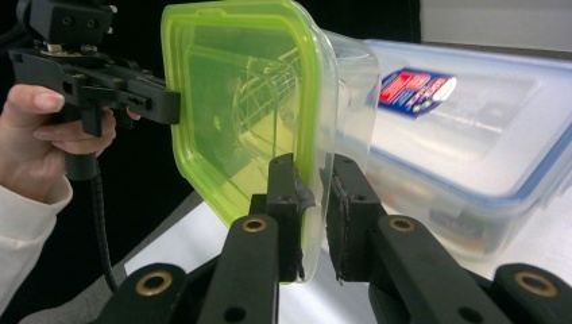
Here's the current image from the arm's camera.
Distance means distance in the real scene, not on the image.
Pixel (88, 176) and pixel (386, 23) sit about 52.9 inches from each other.
Pixel (439, 146) and pixel (482, 76) sit about 2.7 inches from each other.
Pixel (158, 91) and pixel (463, 166) sit about 7.6 inches from each other.
The distance from the camera to pixel (463, 166) comes out to 6.2 inches.
Seen from the camera, pixel (386, 23) lies at a depth of 50.4 inches.
The camera is separated from pixel (88, 176) by 10.3 inches.
Seen from the camera, of pixel (439, 146) and pixel (158, 91) the further one is pixel (158, 91).
